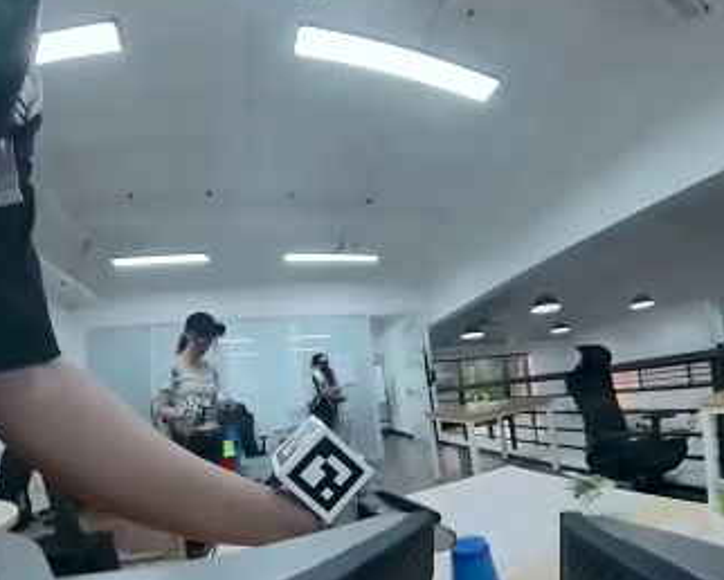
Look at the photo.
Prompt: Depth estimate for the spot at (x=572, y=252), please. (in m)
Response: It's about 2.812 m away.

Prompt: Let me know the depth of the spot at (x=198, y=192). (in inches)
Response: Maybe 178.6 in.

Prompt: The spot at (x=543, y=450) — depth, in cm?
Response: The spot at (x=543, y=450) sits about 305.5 cm away.

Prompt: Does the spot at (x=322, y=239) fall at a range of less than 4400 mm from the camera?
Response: No

